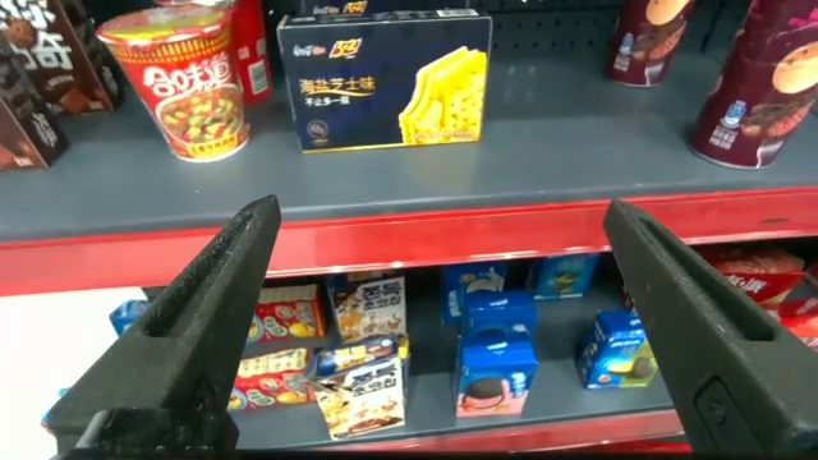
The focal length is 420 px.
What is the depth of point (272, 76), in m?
0.48
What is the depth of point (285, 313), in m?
0.67
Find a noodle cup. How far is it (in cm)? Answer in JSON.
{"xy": [185, 70], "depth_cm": 30.0}
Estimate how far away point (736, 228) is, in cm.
34.6
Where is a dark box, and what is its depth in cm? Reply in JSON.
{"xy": [382, 77], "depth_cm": 32.6}
